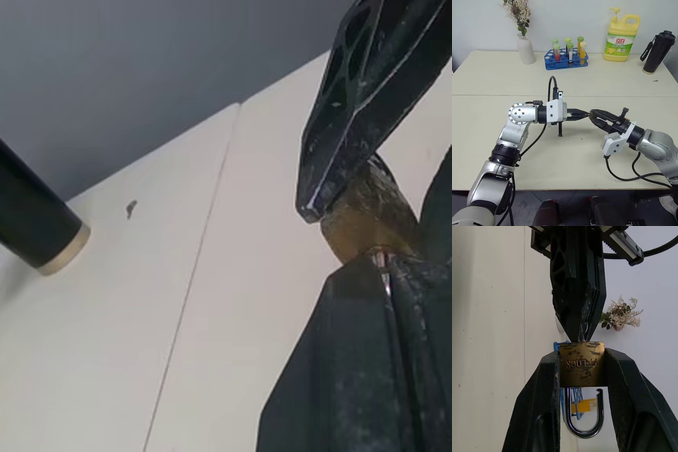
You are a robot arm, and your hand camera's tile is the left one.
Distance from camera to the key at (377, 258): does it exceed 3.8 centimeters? Yes.
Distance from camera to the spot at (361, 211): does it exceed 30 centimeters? No.
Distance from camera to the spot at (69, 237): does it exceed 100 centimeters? No.
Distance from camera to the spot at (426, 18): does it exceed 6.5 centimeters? Yes.
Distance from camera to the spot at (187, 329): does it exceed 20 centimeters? Yes.
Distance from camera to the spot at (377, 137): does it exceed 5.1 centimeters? Yes.
